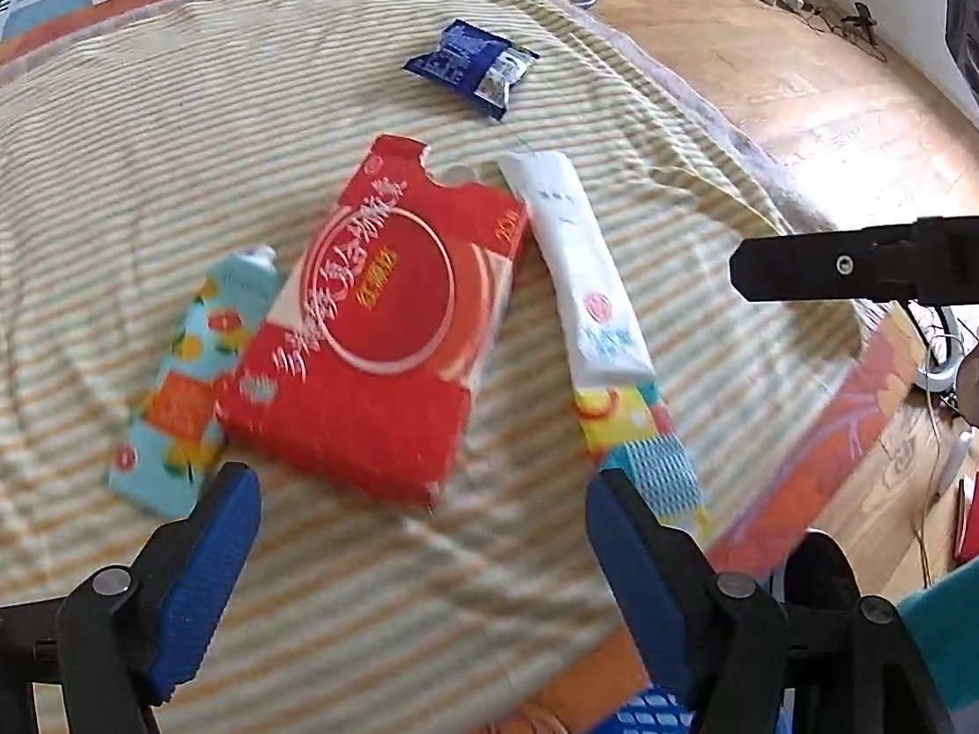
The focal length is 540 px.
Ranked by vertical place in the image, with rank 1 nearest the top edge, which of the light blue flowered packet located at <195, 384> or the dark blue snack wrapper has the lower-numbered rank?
the dark blue snack wrapper
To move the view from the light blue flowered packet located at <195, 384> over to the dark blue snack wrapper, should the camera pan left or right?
right
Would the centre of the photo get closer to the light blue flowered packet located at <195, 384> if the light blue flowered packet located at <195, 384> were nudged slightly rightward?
yes
